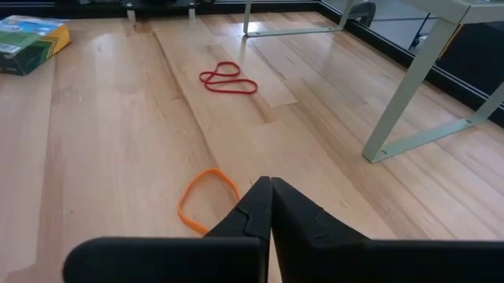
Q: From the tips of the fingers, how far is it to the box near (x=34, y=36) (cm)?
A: 37.4
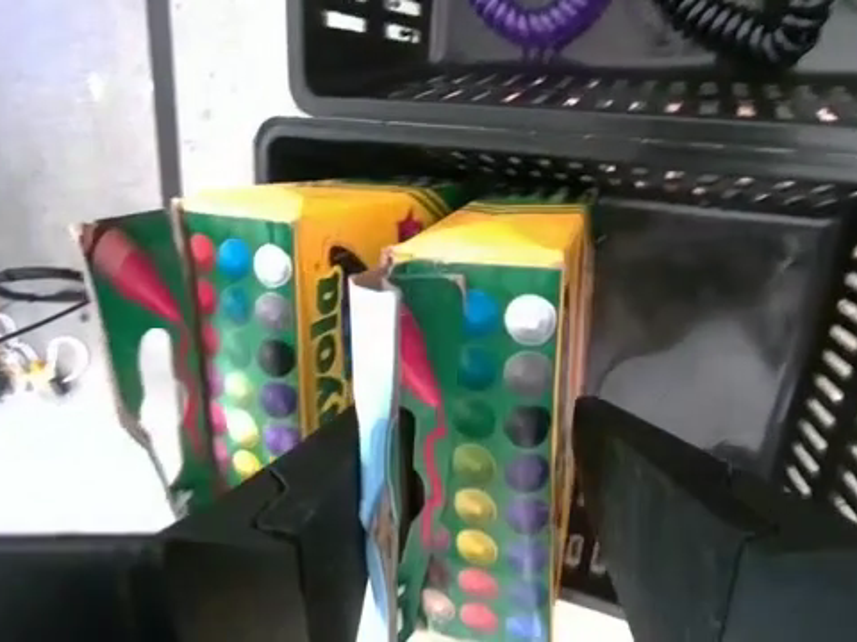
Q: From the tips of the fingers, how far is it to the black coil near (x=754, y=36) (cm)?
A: 11.0
